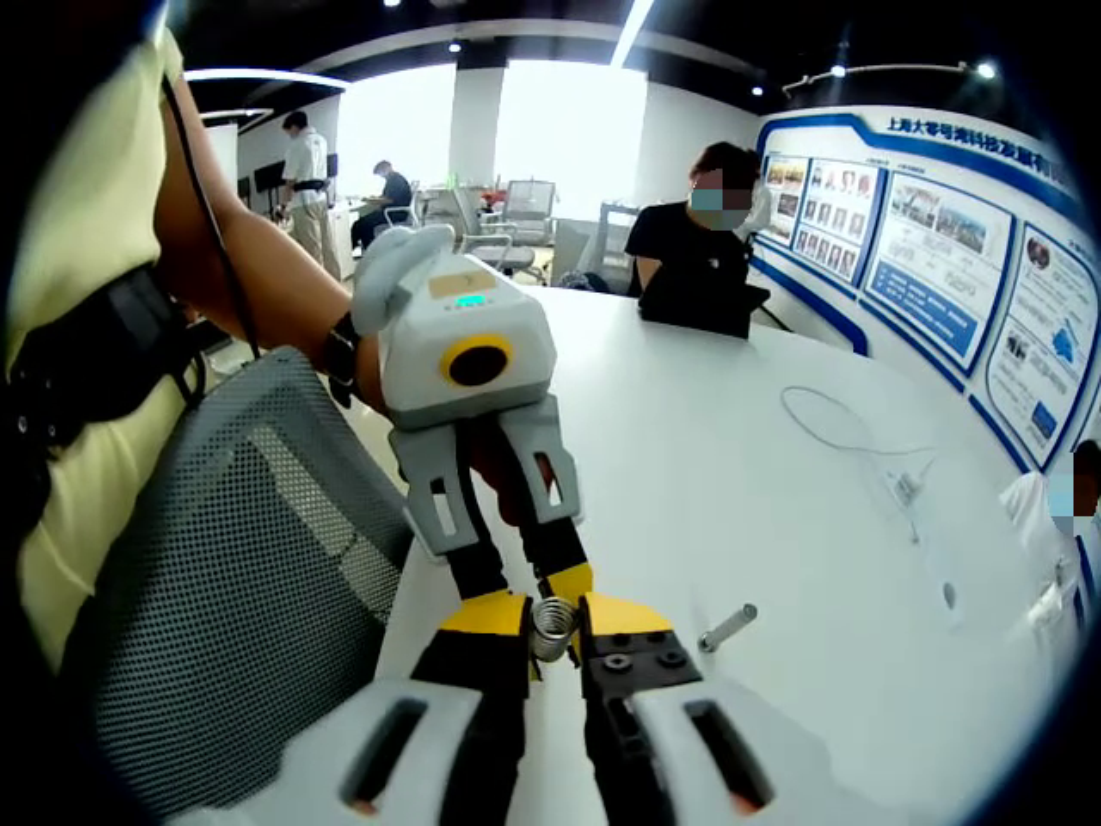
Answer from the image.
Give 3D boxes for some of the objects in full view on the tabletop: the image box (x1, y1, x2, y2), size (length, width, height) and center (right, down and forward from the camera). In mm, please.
- silver metal bolt: [698, 602, 759, 654], [15, 10, 59], [106, 135, 176] mm

